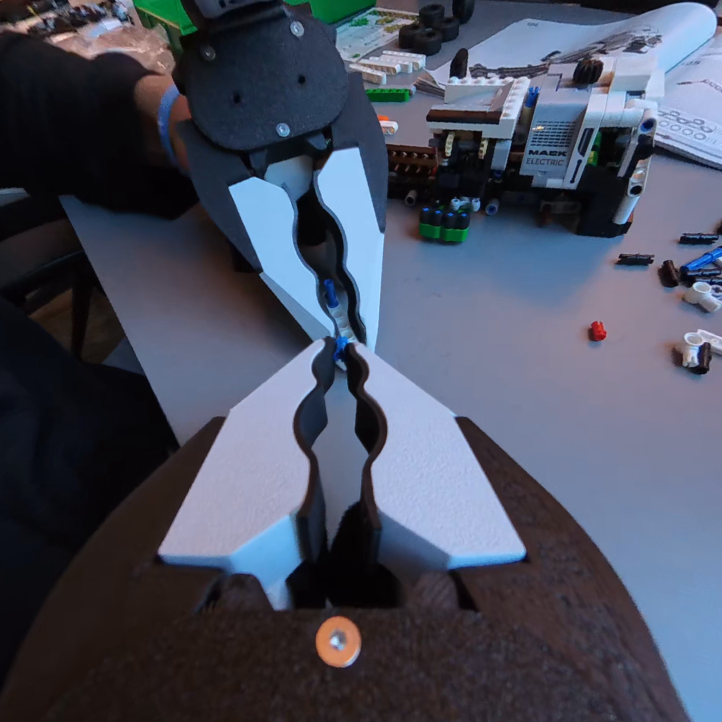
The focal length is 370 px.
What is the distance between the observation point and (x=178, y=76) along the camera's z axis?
17.1cm

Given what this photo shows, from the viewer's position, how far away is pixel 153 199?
12.13 inches

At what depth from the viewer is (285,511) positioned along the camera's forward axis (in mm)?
69

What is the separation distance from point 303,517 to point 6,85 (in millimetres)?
403

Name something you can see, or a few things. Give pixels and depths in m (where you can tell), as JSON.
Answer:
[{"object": "booklet", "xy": [718, 98], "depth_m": 0.295}, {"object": "beam", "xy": [341, 315]}, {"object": "blue pin", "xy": [339, 348]}]

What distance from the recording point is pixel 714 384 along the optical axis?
17.5 centimetres

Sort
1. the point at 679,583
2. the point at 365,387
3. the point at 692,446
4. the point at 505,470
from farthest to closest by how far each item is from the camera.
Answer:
the point at 692,446
the point at 679,583
the point at 365,387
the point at 505,470

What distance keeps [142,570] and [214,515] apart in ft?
0.046

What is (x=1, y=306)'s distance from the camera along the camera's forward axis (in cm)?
26.9

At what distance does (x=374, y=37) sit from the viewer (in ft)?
1.609

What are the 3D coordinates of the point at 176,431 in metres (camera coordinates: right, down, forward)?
(-0.098, 0.038, 0.192)

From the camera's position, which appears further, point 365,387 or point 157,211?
point 157,211

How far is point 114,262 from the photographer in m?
0.285

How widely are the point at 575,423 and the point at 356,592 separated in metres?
0.120

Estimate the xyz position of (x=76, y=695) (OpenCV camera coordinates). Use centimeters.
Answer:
(-3.4, 4.0, 4.1)

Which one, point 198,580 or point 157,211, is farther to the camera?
point 157,211

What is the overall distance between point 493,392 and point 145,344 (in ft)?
0.679

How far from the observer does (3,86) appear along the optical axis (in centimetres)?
28.0
